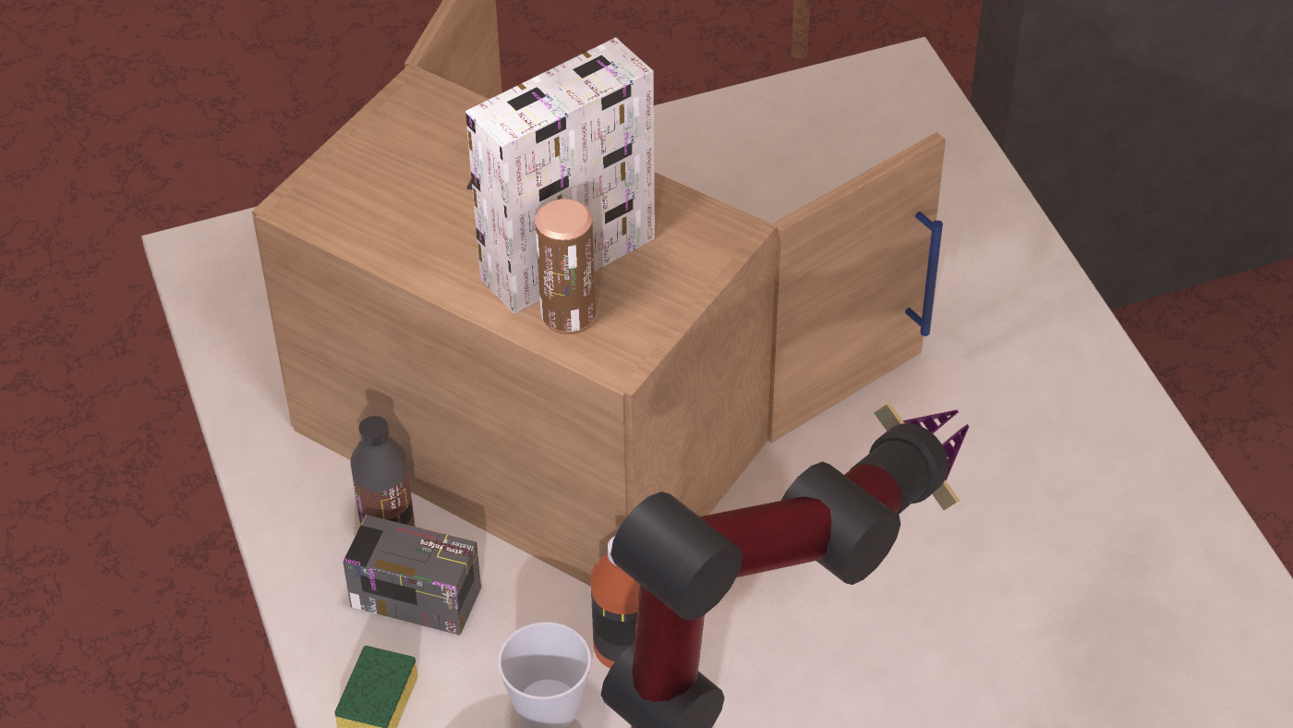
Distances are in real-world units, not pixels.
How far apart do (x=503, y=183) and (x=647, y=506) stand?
0.341 meters

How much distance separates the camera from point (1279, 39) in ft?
11.470

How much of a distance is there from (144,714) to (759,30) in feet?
5.593

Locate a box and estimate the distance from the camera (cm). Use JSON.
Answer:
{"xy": [561, 156], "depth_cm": 220.6}

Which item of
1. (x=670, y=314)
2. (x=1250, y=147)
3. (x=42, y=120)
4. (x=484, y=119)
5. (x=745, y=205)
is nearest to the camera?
(x=484, y=119)

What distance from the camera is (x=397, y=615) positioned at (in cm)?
247.6

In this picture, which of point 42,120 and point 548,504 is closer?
point 548,504

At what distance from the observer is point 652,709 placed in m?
2.162

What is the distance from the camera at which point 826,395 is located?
2.642 metres

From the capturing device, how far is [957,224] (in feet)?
9.377

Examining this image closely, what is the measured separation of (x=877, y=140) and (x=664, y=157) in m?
0.265

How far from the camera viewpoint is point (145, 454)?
365.2cm

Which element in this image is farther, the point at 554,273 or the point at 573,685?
the point at 573,685

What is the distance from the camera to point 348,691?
2.382 m

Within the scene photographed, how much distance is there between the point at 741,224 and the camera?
94.09 inches

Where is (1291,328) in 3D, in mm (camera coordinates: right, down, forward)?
(1025, -56, 3803)

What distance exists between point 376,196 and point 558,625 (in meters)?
0.470

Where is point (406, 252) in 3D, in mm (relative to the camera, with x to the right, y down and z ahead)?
(-237, -110, 2368)
